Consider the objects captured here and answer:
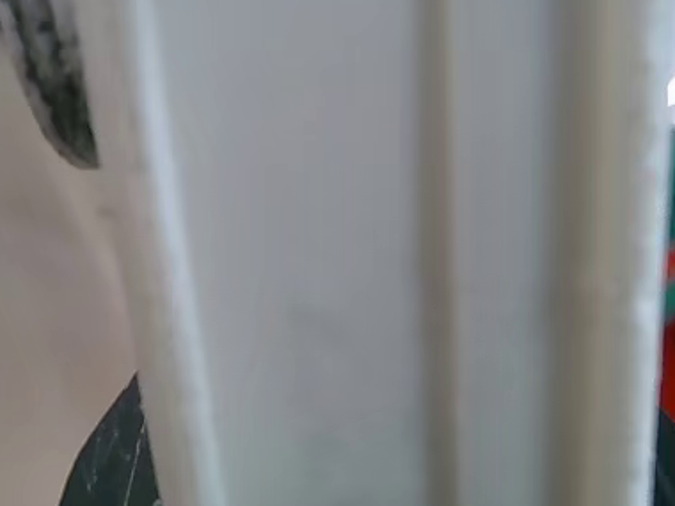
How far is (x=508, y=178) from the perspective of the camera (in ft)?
0.190

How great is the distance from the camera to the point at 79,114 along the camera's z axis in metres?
0.061

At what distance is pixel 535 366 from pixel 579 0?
0.030 meters

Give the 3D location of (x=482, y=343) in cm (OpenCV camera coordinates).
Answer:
(1.2, 0.8, 5.9)

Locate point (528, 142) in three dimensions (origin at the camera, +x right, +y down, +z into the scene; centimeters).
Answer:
(1.5, -0.9, 5.7)

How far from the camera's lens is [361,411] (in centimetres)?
5.8

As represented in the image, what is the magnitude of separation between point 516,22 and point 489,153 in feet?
0.034

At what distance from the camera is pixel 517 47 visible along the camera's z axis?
0.184ft

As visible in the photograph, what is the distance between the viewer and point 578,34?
0.056m

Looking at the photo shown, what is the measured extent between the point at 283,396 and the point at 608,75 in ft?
0.119

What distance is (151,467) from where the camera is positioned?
65mm

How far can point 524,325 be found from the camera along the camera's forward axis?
0.195 feet

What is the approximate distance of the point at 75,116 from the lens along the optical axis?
6.1 centimetres

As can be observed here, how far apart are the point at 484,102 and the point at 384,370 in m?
0.023

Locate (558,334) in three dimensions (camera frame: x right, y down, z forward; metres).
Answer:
(0.018, 0.007, 0.060)

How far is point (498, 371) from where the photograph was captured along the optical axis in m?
0.059
